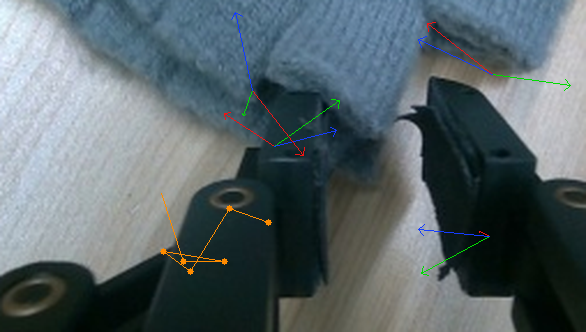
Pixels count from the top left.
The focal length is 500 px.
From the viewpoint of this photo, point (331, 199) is 115 mm away.
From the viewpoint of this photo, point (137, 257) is 112 mm away.
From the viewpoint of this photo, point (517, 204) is 76 mm away.
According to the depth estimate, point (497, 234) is 78 mm from the camera.
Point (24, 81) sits 113 mm from the camera.
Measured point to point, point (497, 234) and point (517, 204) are 6 mm apart.
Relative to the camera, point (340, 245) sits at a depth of 114 mm.
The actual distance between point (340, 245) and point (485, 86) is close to 53 mm.
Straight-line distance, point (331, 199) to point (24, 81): 72 mm.
